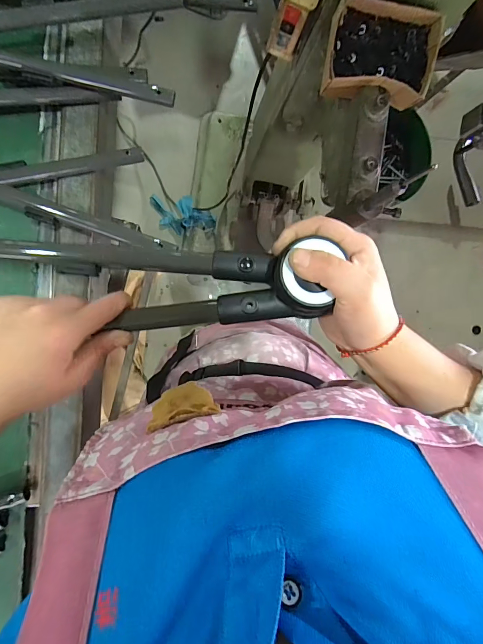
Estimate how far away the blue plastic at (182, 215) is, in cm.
125.5
